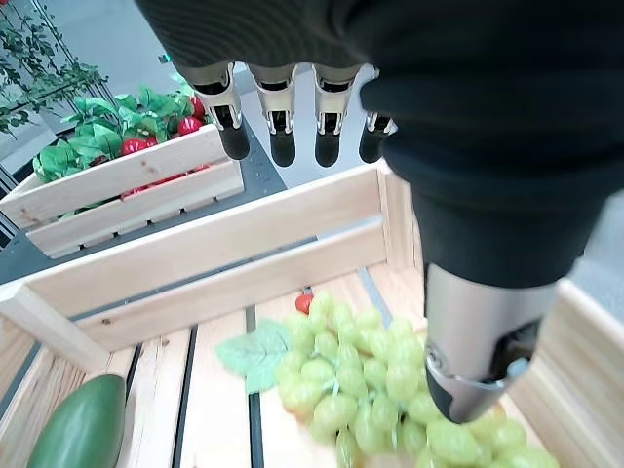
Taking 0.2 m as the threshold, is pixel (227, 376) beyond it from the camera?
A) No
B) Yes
B
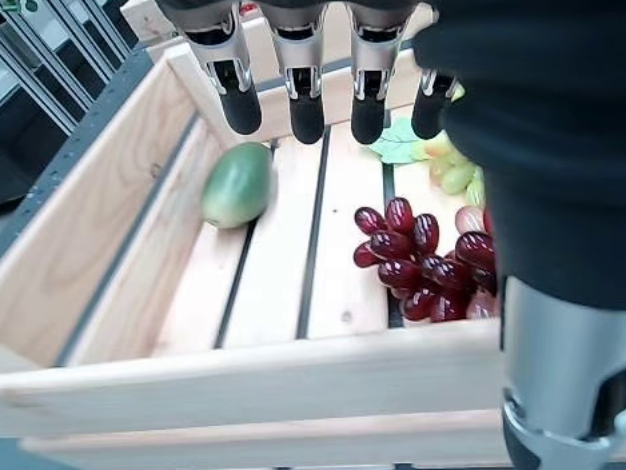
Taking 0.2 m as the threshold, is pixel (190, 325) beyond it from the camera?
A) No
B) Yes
B
